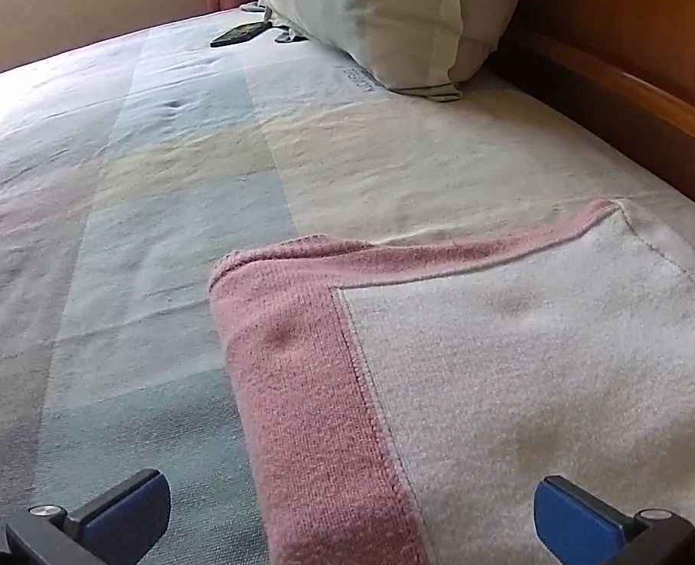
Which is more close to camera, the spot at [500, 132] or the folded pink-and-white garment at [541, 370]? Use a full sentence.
In the comparison between the spot at [500, 132] and the folded pink-and-white garment at [541, 370], the closer to the camera is the folded pink-and-white garment at [541, 370].
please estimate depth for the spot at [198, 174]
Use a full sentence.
The spot at [198, 174] appears at a camera distance of 50 cm.
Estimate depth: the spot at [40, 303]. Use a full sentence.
Relative to the camera, the spot at [40, 303] sits at a depth of 37 cm.
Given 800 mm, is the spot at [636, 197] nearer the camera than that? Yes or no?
Yes
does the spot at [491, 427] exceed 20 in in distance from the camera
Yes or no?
No
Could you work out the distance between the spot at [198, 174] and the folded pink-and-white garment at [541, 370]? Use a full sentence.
As the crow flies, the spot at [198, 174] to the folded pink-and-white garment at [541, 370] is 38 cm.
